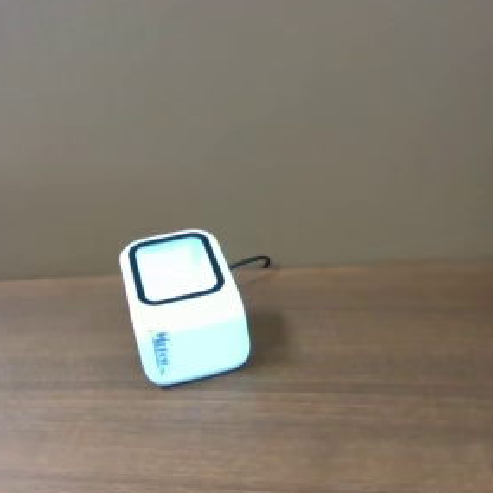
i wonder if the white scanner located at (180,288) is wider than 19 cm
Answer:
no
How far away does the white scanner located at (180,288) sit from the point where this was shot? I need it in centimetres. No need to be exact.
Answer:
46
